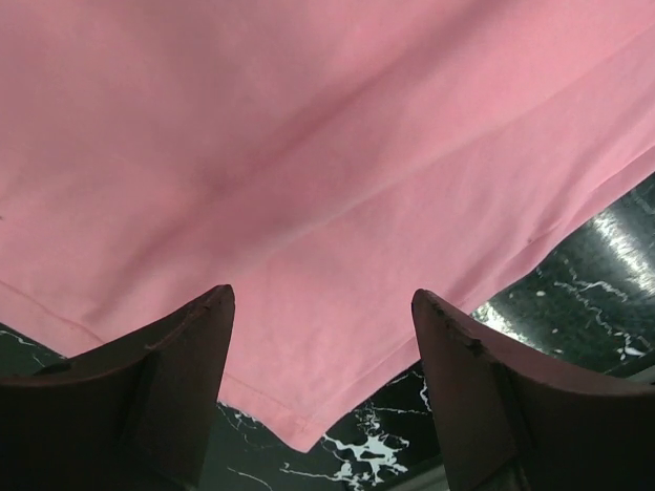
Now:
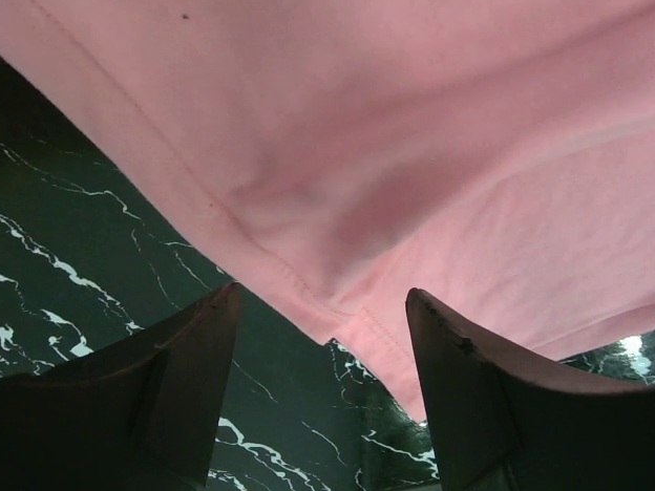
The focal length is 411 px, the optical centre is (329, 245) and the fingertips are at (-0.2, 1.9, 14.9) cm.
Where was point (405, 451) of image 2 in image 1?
[320, 474]
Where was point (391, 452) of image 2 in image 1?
[310, 478]
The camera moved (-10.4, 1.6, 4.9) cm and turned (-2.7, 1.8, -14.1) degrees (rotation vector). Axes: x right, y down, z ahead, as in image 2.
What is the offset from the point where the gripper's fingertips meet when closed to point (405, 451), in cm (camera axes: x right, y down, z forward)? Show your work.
In image 1: (320, 474)
Lens distortion: small
Without the rotation = (320, 474) rotated by (2.7, -1.8, 14.1) degrees = (256, 440)
Shift in x = 256 - 405 = -149 px
Pixels from centre = 256 - 329 = -73 px
Depth = (focal length · move right - pixels from centre · move ahead) / shift = (411 · (-10.4) - (-73) · 4.9) / (-149) = (-4274.4 - (-357.7)) / (-149) = -3916.7 / (-149) = 26.3 cm
Right of the camera ≈ 4.9 cm
Down from the camera ≈ 13.4 cm
From the fingertips = (right, down, depth) - fingertips = (4.9, 13.4, 26.3) - (-0.2, 1.9, 14.9) = (5.1, 11.5, 11.4) cm
Is that point where the fingertips would close? no
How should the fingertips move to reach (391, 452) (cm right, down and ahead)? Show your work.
In image 1: (310, 478)
Lens distortion: small
Without the rotation = (310, 478) rotated by (2.7, -1.8, 14.1) degrees = (245, 441)
Shift in x = 245 - 391 = -146 px
Pixels from centre = 245 - 329 = -84 px
Depth = (focal length · move right - pixels from centre · move ahead) / shift = (411 · (-10.4) - (-84) · 4.9) / (-146) = (-4274.4 - (-411.6)) / (-146) = -3862.8 / (-146) = 26.5 cm
Right of the camera ≈ 4.0 cm
Down from the camera ≈ 13.6 cm
From the fingertips = (right, down, depth) - fingertips = (4.0, 13.6, 26.5) - (-0.2, 1.9, 14.9) = (4.2, 11.7, 11.6) cm
Is that point where the fingertips would close? no
